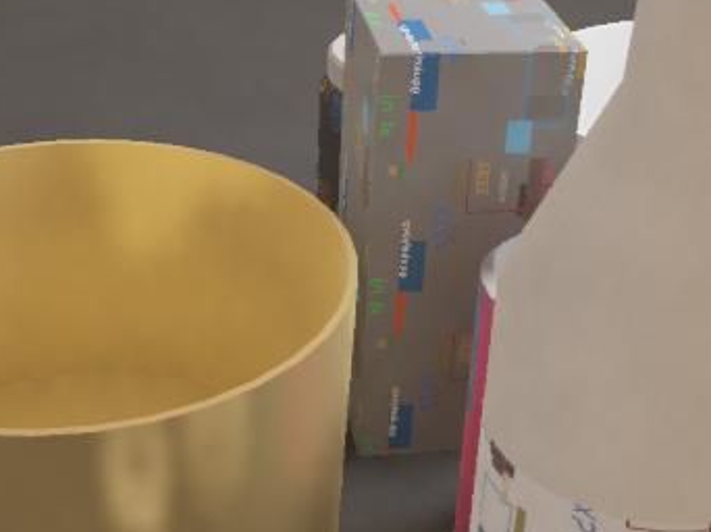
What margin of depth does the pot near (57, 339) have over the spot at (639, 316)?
30.1 cm
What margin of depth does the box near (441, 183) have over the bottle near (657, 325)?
21.6 cm
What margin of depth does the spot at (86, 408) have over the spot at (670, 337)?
29.0 cm
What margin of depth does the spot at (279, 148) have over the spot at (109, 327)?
23.4 cm
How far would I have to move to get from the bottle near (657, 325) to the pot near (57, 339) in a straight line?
35.9 cm
